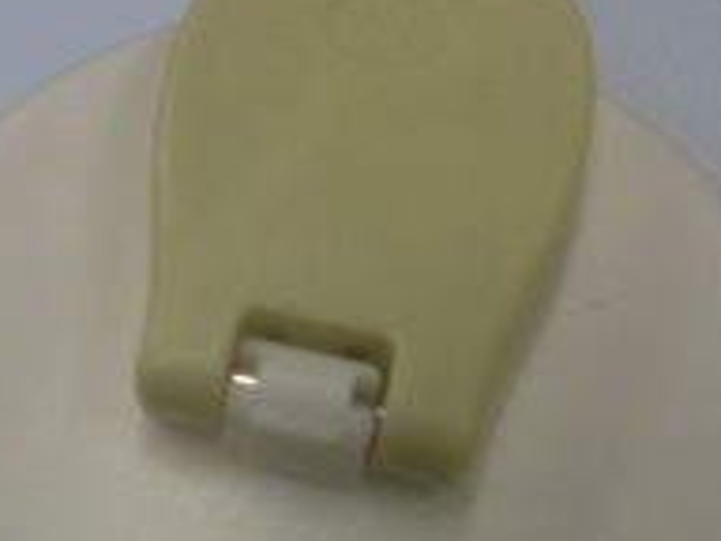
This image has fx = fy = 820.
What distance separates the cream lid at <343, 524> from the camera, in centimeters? About 5.4cm.
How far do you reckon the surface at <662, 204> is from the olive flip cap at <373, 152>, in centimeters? Around 2.7cm.
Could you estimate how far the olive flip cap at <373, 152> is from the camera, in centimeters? Its depth is about 6.3cm.
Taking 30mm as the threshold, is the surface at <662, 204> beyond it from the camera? Yep
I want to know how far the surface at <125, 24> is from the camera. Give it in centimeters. The surface at <125, 24> sits about 26.9cm away.
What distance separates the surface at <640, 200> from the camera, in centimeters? Roughly 7.3cm.
